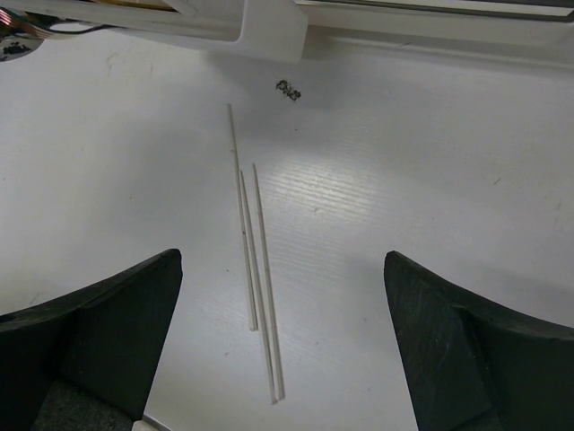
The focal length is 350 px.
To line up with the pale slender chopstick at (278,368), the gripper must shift left.
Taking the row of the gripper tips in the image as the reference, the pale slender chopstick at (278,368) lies below it.
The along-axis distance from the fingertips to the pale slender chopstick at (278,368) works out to 2.4cm.
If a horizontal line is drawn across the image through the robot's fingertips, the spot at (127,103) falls above it.
